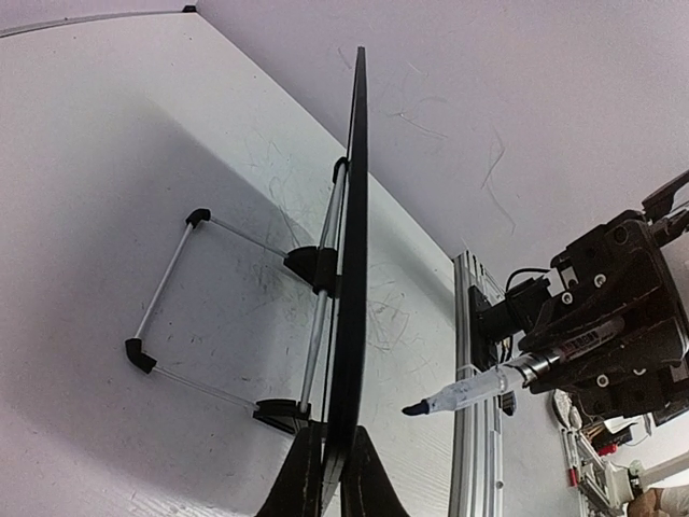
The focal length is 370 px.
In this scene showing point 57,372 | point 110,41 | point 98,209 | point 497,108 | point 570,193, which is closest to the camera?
point 57,372

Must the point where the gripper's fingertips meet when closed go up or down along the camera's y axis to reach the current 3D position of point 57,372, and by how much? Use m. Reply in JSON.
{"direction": "down", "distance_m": 0.021}

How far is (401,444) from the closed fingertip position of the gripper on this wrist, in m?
0.29

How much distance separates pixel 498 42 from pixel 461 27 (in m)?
0.07

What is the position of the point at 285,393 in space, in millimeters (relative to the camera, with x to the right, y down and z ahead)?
(-40, 116, 283)

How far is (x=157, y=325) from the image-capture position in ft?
0.78

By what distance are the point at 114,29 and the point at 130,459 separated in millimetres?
498

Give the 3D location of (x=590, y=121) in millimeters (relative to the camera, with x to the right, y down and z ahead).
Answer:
(466, -238, 529)

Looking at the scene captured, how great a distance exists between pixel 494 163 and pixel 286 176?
398 millimetres

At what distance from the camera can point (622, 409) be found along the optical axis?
14.4 centimetres

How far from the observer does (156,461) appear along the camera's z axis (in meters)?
0.18

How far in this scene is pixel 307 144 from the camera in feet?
1.80

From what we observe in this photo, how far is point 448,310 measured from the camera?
0.58 meters

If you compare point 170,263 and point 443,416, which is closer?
point 170,263

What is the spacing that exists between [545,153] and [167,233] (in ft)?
2.07

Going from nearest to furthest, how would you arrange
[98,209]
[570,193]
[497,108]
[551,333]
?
[551,333], [98,209], [497,108], [570,193]

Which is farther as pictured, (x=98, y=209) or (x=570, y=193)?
(x=570, y=193)

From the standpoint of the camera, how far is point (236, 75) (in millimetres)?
518

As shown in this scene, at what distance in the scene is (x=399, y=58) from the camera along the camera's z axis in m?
0.57

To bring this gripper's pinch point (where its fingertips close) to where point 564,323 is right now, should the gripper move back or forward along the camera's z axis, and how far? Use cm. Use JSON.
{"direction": "forward", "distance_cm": 2.7}

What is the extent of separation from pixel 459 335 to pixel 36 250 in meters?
0.56

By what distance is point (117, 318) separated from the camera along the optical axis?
219mm

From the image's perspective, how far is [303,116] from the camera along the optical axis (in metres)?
0.60

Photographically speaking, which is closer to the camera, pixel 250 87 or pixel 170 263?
pixel 170 263

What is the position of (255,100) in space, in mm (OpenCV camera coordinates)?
(-120, -229, 516)

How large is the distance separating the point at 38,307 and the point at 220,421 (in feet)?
0.48

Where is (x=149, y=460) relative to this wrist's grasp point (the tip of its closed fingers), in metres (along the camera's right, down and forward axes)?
(-0.115, 0.076, 0.087)
